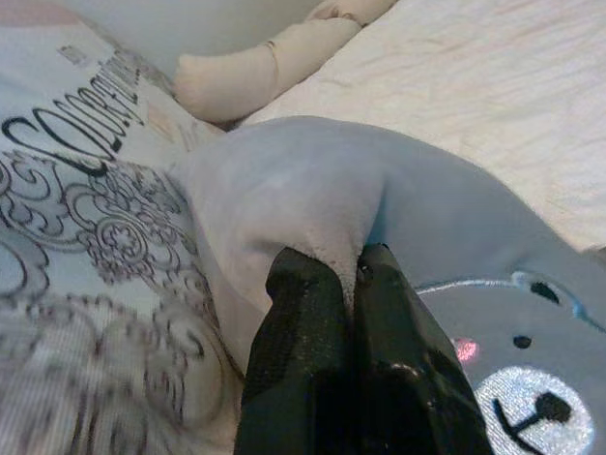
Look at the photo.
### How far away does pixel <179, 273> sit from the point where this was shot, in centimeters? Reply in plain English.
In camera coordinates, pixel <179, 273> has a depth of 22.6 centimeters.

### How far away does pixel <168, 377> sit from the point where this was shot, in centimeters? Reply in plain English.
In camera coordinates, pixel <168, 377> has a depth of 15.8 centimeters.

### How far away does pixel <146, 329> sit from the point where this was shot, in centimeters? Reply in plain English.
In camera coordinates, pixel <146, 329> has a depth of 17.2 centimeters.

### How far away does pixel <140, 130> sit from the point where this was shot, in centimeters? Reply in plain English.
In camera coordinates, pixel <140, 130> has a depth of 45.8 centimeters.

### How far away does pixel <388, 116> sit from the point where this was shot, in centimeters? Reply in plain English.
In camera coordinates, pixel <388, 116> has a depth of 65.8 centimeters.

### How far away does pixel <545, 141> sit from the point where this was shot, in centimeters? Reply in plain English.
In camera coordinates, pixel <545, 141> has a depth of 42.1 centimeters.

